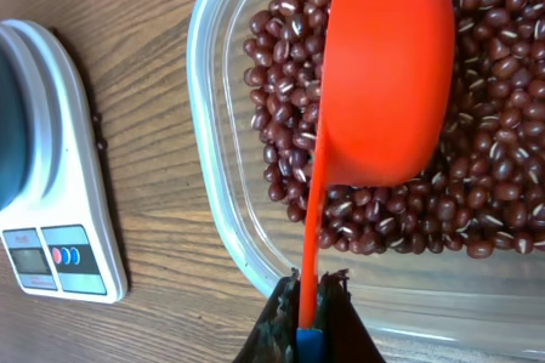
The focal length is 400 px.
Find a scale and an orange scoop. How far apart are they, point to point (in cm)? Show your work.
Scale: at (54, 225), depth ≈ 29.6 cm
Orange scoop: at (391, 23), depth ≈ 8.7 cm
Gap in the image plane ≈ 23.2 cm
Depth gap = 29.6 − 8.7 = 20.9 cm
Total distance = √(gap in the image plane² + depth gap²) = √(23.2² + 20.9²) = 31.2 cm
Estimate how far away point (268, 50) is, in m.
0.130
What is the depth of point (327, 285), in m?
0.085
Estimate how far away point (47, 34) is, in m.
0.281
